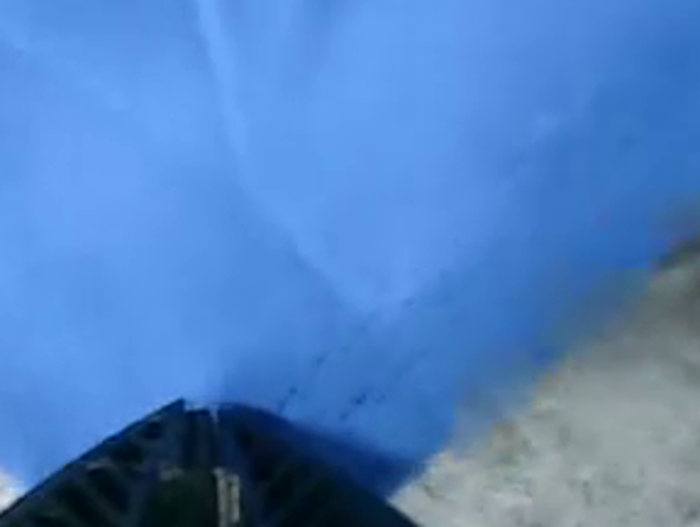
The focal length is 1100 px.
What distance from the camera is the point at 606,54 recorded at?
0.372 feet

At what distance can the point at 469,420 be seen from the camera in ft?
0.504

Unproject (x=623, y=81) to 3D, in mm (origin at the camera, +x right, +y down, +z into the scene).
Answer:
(28, -18, 115)

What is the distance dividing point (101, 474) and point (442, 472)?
0.203ft

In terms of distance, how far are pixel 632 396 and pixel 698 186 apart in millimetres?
35

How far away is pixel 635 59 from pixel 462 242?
2.9 centimetres

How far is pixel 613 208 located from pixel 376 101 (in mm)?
29

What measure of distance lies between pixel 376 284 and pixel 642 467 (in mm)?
49

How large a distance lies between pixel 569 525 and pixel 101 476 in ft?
0.255

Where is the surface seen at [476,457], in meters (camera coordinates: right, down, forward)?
(0.018, 0.028, 0.159)

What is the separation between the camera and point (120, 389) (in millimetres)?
155

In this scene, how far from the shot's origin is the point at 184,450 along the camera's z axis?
0.124 metres

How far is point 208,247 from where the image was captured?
138mm

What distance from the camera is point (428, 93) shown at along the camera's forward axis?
119 millimetres

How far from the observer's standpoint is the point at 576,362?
14.5cm

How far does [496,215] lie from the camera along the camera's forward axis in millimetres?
128

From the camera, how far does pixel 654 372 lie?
0.144m

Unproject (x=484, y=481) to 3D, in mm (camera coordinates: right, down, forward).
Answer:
(20, 32, 162)
